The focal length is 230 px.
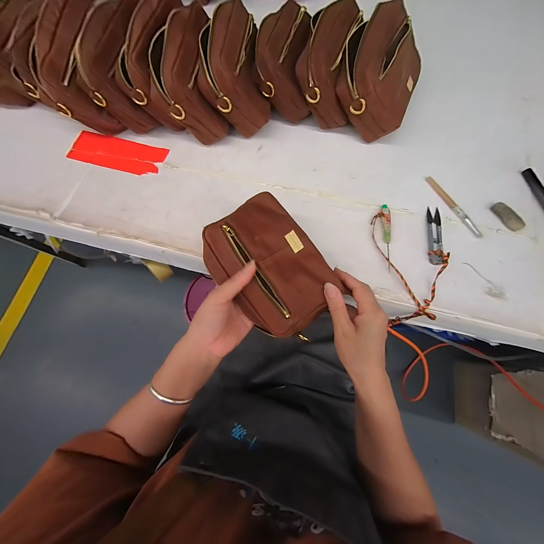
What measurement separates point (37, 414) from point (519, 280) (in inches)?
79.45

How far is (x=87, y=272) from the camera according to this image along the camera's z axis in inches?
51.40

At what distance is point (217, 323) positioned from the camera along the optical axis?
0.876 ft

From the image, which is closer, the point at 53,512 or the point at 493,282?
the point at 53,512

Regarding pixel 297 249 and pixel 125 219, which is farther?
pixel 125 219

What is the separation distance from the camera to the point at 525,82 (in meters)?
0.559

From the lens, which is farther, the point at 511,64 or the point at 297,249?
the point at 511,64

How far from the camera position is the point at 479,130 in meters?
0.437

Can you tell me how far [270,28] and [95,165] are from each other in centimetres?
39.5

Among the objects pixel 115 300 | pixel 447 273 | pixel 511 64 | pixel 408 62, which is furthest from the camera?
pixel 115 300

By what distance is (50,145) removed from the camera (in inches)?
20.33

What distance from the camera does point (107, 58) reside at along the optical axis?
1.199 ft

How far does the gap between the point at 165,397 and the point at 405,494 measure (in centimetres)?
30.1

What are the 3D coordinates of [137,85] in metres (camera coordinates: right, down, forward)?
(-0.214, -0.298, 0.368)

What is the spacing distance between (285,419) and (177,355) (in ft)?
0.563

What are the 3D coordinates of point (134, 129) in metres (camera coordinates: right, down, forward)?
(-0.268, -0.277, 0.448)

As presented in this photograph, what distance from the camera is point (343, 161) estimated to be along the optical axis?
418 mm

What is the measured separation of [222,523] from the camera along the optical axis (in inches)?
7.56

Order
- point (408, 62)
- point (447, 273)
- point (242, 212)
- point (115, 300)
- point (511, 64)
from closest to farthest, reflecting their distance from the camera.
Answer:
point (242, 212) → point (447, 273) → point (408, 62) → point (511, 64) → point (115, 300)

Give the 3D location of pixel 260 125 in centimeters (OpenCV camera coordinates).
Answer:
(-2.0, -26.0, 40.9)

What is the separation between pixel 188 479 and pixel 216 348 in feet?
0.385

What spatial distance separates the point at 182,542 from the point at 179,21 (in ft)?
2.024

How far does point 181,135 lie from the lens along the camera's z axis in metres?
0.450
